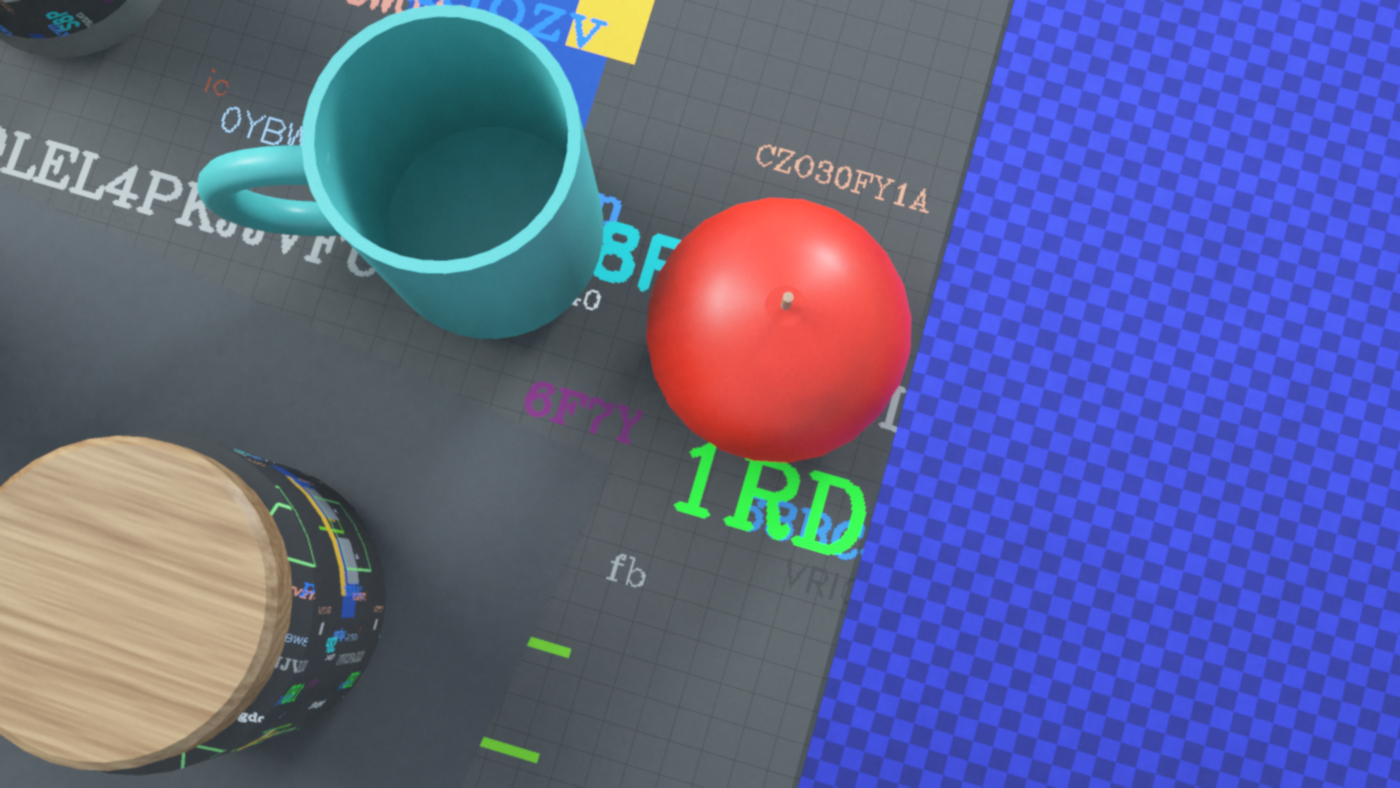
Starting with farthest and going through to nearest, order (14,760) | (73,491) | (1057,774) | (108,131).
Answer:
1. (1057,774)
2. (108,131)
3. (14,760)
4. (73,491)

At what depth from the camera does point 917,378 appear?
1.350 m

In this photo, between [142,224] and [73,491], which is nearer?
[73,491]

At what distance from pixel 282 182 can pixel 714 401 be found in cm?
12.2

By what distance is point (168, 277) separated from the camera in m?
0.423

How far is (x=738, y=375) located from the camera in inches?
14.03

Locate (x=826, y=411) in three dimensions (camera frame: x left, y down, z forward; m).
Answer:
(-0.032, 0.004, 0.361)

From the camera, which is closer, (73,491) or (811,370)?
(73,491)

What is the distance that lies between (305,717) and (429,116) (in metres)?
0.171

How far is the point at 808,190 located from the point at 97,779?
0.882 feet

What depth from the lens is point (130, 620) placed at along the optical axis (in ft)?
1.008

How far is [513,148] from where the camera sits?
42.5 centimetres

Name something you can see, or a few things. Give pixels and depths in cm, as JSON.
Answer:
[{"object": "jar", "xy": [176, 602], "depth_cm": 30.8}]

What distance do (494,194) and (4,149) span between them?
0.151 metres

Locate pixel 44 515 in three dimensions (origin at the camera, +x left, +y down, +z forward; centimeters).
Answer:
(14.5, 2.7, 31.1)

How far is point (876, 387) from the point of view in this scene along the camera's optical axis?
366mm

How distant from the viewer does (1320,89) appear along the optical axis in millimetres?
1393

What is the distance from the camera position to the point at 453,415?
1.368 feet
